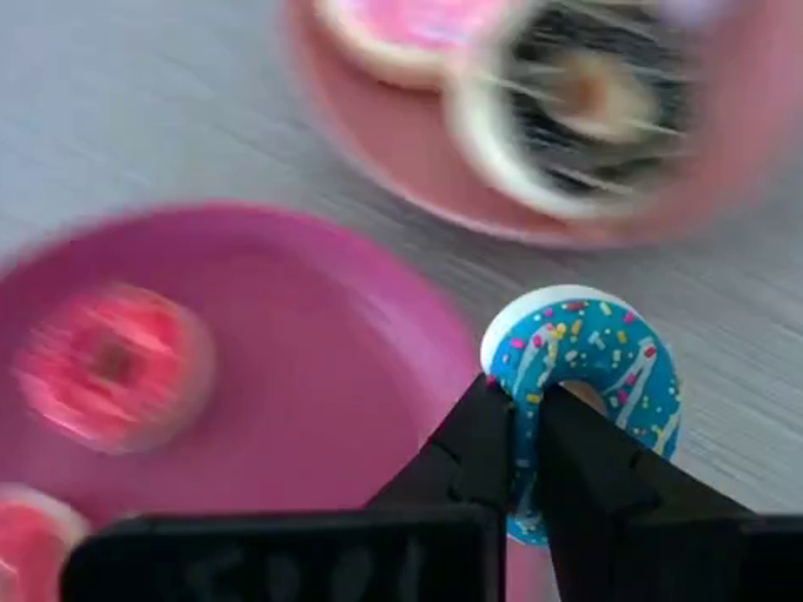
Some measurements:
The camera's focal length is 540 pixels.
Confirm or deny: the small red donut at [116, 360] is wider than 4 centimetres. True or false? True.
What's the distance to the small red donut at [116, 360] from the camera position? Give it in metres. Around 0.170 metres.
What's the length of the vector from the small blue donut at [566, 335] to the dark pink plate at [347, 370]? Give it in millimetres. Somewhere around 118 millimetres.
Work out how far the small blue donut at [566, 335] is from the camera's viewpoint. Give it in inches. It's roughly 3.7 inches from the lens.
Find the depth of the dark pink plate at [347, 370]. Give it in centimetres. The camera is 19.4 centimetres from the dark pink plate at [347, 370].
